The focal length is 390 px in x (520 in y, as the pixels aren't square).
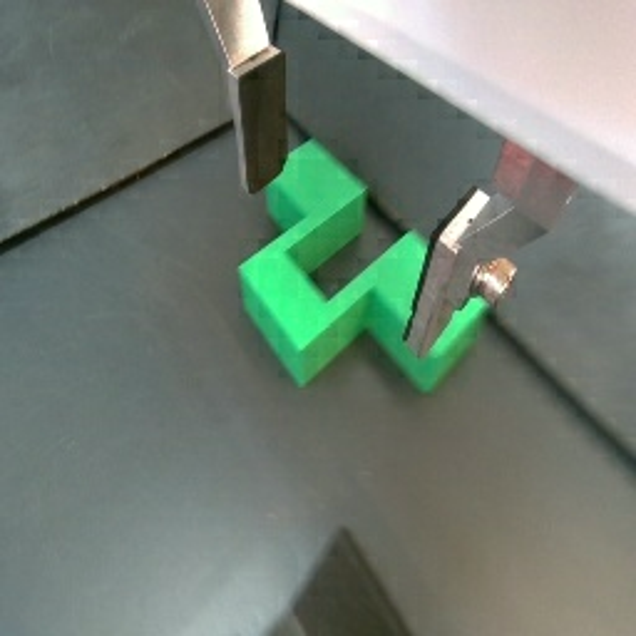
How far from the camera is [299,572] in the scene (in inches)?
7.38

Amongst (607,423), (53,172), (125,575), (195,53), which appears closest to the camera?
(125,575)

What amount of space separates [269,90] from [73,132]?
22.6 centimetres

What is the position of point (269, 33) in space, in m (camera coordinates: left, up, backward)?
(0.039, 0.205, -0.367)

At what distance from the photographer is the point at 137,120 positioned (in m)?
0.32

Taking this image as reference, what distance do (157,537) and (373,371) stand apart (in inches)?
5.42

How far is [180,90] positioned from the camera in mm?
332

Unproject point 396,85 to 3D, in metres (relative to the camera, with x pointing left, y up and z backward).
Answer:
(-0.066, 0.135, -0.297)

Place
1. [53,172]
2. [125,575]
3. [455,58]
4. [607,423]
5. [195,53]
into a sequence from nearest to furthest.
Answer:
[455,58], [125,575], [607,423], [53,172], [195,53]

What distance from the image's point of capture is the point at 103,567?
188 mm

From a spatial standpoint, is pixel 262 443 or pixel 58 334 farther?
pixel 58 334

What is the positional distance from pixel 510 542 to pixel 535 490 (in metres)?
0.03

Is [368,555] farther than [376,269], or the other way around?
[376,269]

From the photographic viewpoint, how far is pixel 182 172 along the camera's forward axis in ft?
1.08

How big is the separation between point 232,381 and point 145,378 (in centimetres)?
5.4

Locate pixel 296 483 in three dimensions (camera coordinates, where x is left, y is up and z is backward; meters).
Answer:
(0.007, -0.065, -0.208)

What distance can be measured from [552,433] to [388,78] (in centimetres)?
22.0

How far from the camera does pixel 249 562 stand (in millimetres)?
189

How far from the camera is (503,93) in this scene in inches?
2.50

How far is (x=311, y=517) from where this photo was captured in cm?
20.0

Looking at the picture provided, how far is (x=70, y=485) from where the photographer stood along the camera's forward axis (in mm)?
207

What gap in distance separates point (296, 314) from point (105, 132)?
0.21 meters

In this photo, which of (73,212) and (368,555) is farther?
(73,212)
